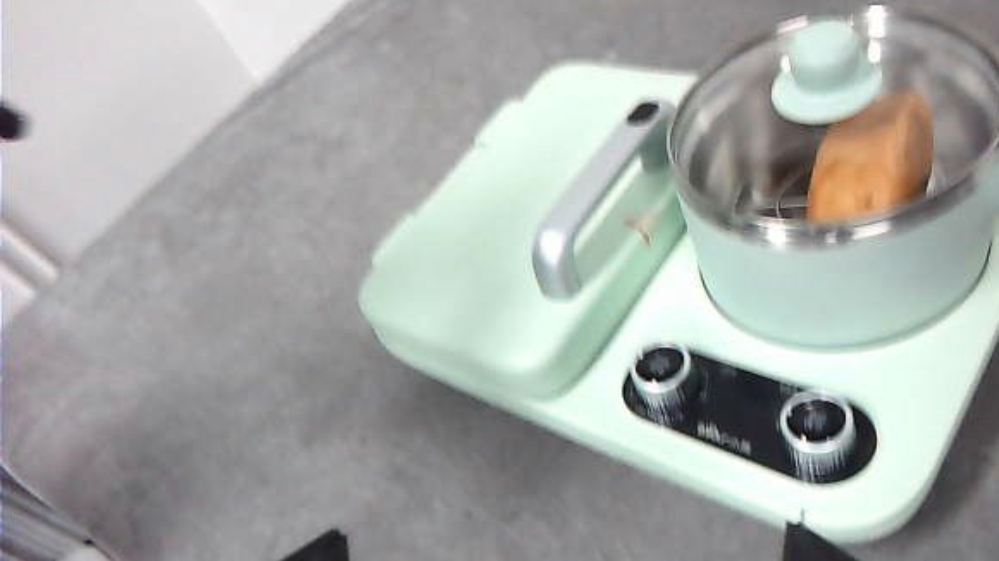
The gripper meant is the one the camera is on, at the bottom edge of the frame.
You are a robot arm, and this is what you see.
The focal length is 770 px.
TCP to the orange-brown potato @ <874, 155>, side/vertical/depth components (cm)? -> 14.4 cm to the right, 3.3 cm up, 27.3 cm forward
